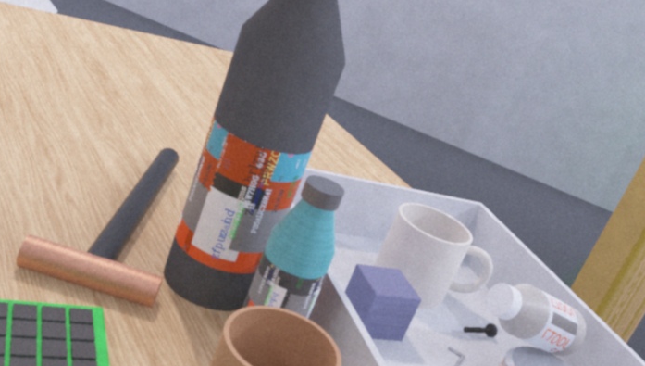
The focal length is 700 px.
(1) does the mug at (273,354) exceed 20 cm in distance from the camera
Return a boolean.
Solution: true
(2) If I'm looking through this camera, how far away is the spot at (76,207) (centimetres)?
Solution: 68.0 cm
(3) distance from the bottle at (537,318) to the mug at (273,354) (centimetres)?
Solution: 27.2 cm
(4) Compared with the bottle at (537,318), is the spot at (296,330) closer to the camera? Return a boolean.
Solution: true
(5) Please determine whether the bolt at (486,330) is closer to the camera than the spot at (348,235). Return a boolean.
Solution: true
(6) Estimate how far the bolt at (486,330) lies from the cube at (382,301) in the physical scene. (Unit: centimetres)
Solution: 15.5 cm
